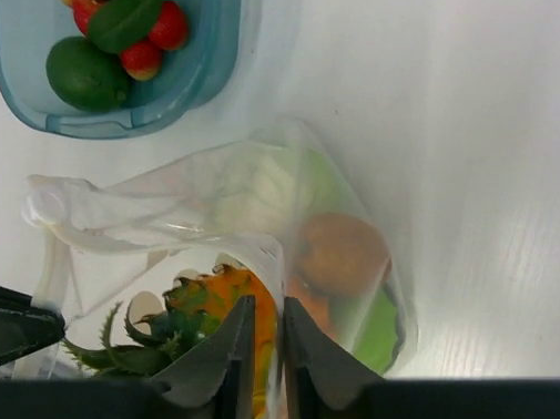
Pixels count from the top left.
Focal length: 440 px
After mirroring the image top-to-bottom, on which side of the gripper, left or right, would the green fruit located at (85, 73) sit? Left.
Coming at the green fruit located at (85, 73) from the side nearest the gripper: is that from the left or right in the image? Right.
